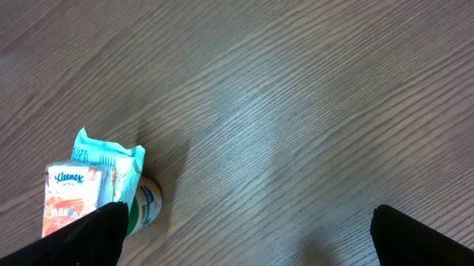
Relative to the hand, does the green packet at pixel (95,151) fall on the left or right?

left

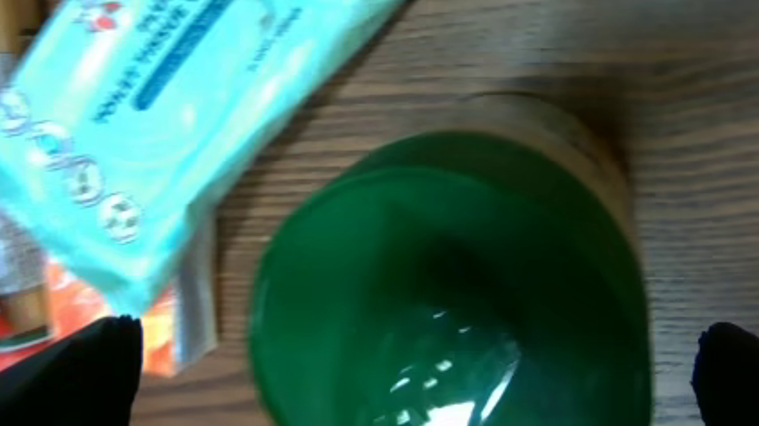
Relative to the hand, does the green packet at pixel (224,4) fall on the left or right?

left

